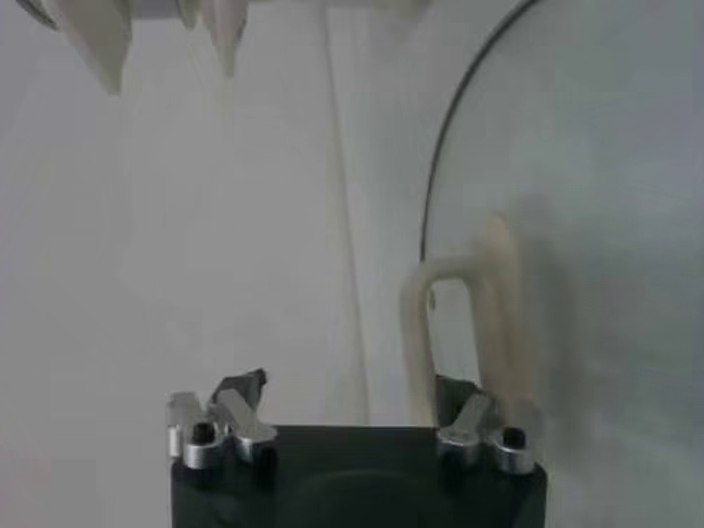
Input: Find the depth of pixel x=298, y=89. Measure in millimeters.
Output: Around 536 mm.
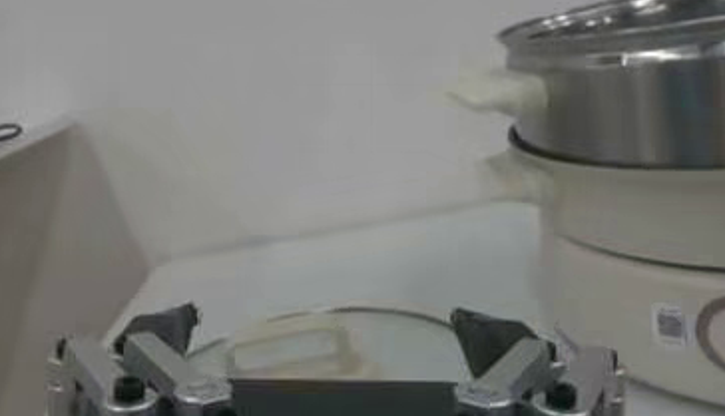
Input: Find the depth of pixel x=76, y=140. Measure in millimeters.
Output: Around 785 mm.
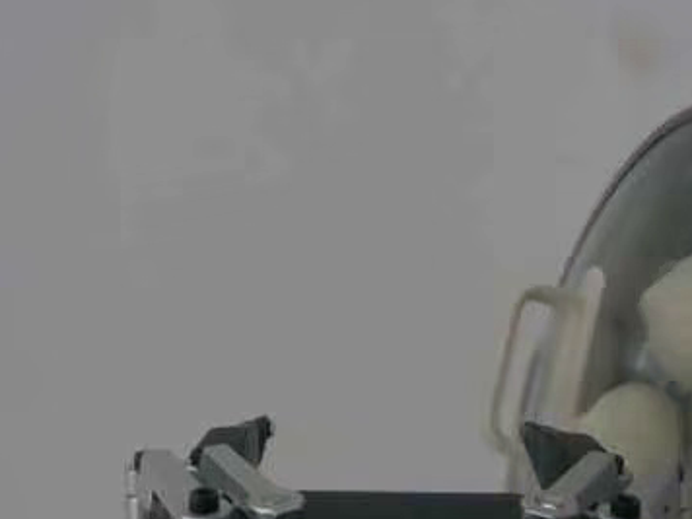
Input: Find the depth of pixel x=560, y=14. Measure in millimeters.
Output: Around 666 mm.
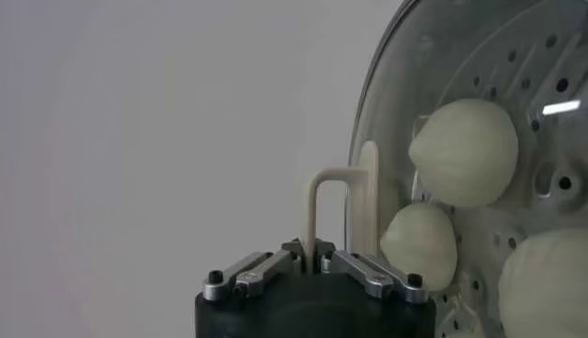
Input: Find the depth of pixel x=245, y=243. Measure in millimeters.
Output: Around 504 mm.
